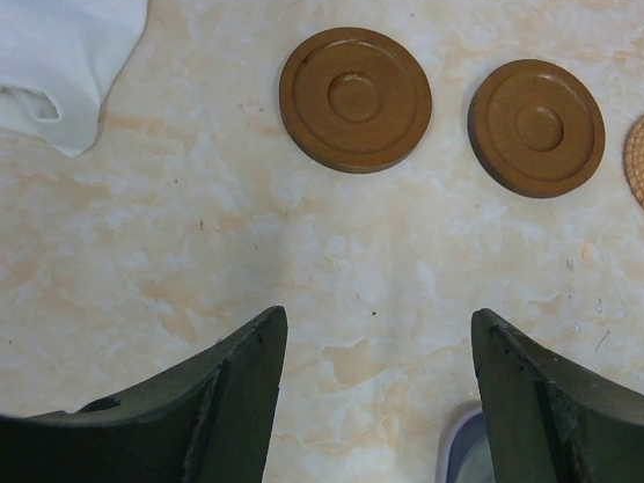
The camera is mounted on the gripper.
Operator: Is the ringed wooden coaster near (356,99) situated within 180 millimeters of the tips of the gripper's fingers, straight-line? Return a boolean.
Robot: false
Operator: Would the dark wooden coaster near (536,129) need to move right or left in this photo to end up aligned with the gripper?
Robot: left
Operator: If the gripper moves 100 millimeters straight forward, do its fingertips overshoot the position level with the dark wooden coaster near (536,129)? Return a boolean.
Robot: false
